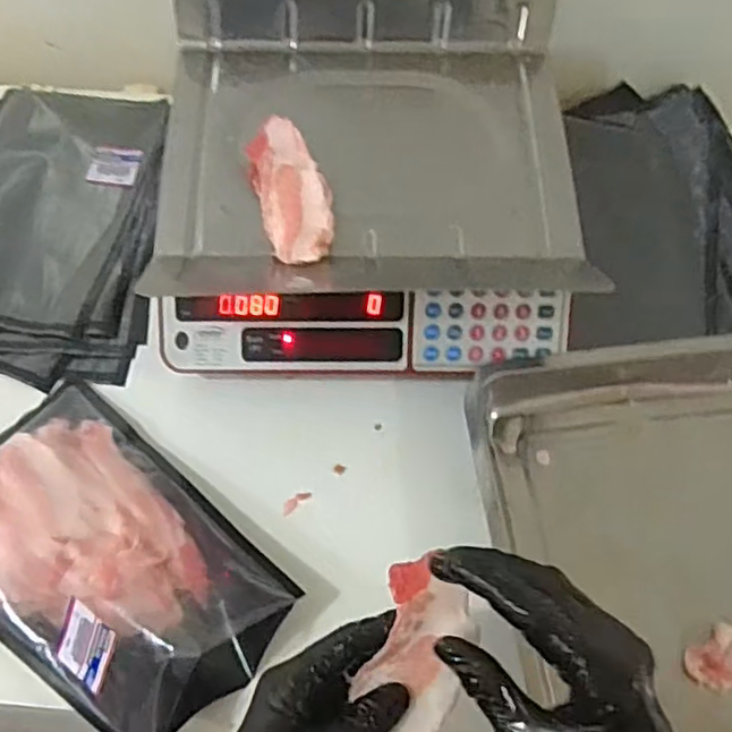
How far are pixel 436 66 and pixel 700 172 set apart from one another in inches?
11.19

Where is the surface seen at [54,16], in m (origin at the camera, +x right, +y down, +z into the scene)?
(-0.351, -0.389, 0.856)

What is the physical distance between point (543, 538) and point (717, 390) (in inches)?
8.25

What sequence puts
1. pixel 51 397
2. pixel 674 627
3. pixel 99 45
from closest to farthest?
pixel 674 627, pixel 51 397, pixel 99 45

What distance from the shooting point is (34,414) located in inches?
24.56

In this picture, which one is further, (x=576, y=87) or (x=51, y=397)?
(x=576, y=87)

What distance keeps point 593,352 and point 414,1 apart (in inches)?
14.15

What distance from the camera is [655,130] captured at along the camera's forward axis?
0.801 m

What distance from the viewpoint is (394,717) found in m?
0.375

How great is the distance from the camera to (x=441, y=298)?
627 millimetres

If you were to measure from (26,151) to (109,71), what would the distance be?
150 mm

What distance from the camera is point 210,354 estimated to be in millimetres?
623

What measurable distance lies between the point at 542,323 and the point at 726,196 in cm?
26.5

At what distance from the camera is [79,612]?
49.6 cm

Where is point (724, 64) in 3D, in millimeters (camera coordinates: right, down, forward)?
(399, -333, 889)

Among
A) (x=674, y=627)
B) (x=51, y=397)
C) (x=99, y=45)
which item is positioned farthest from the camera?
(x=99, y=45)

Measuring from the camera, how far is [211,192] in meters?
0.626

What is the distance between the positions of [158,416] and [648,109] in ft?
1.948

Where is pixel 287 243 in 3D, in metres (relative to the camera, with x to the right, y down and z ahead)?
(-0.063, -0.095, 0.590)

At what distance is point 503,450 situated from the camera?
64.1 centimetres

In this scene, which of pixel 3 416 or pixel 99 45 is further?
pixel 99 45

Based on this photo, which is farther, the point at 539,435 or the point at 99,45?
the point at 99,45

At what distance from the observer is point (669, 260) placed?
0.764 metres
